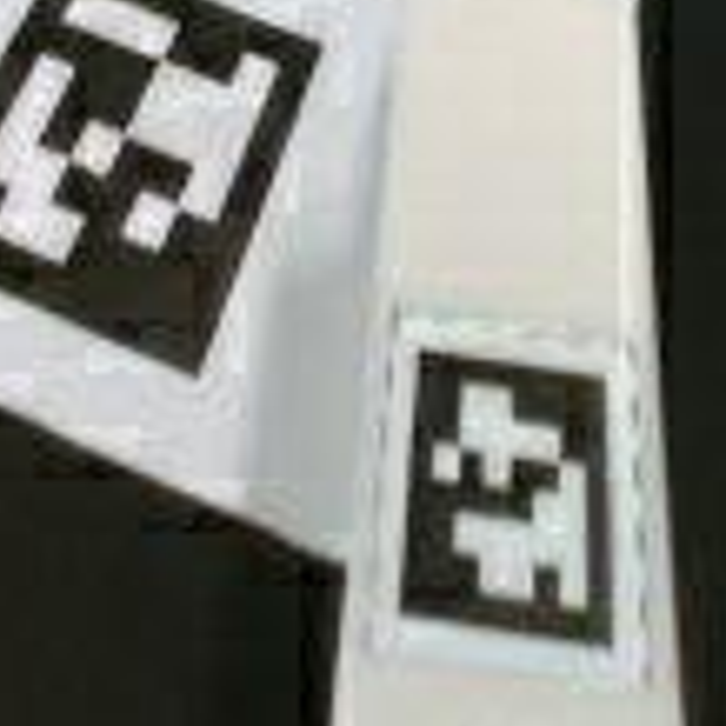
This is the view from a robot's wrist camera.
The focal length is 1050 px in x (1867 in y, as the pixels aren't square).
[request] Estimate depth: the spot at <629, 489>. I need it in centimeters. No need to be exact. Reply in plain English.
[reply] The spot at <629, 489> appears at a camera distance of 10 cm.
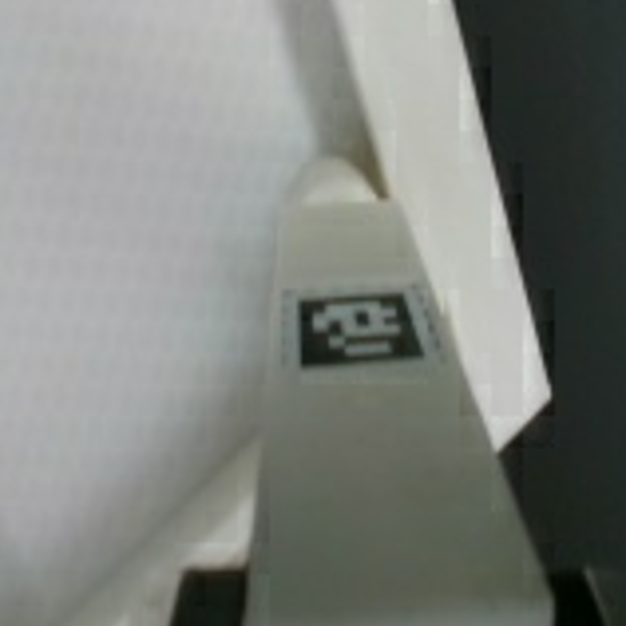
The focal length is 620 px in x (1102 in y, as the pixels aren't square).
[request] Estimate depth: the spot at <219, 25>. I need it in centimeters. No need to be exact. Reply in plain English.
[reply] The spot at <219, 25> appears at a camera distance of 19 cm.
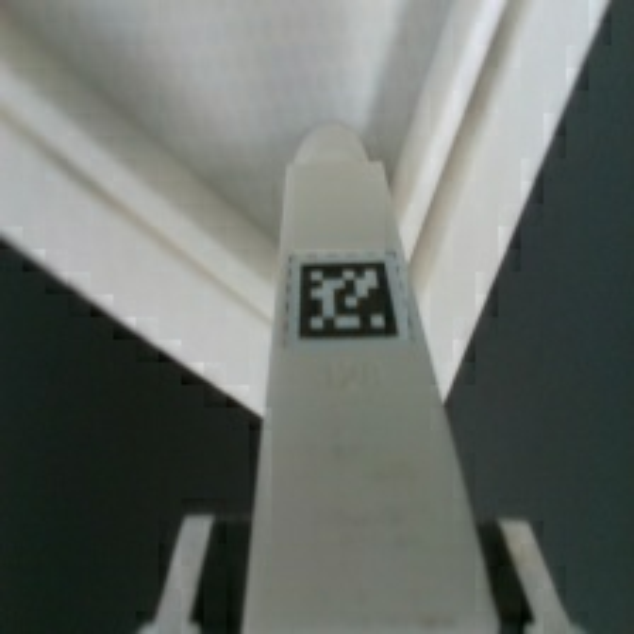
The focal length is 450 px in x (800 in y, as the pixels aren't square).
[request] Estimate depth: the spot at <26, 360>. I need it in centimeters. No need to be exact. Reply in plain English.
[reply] The spot at <26, 360> appears at a camera distance of 19 cm.
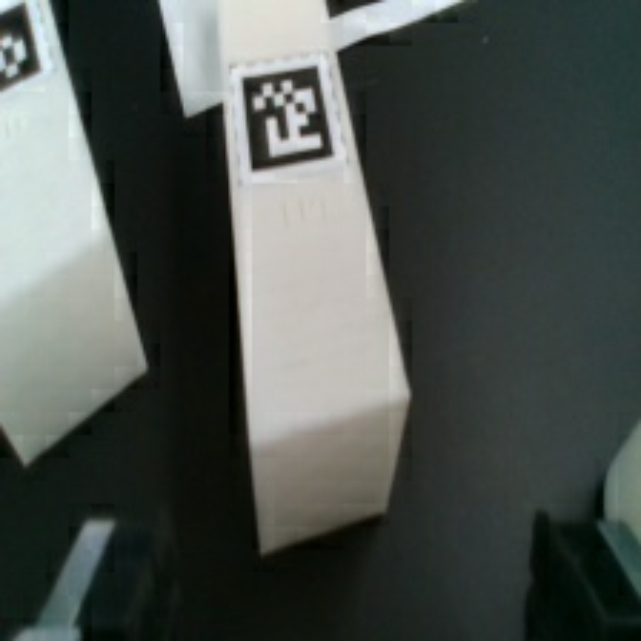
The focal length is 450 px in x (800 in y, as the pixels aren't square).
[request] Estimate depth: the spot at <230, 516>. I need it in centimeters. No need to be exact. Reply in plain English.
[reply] The spot at <230, 516> appears at a camera distance of 11 cm.
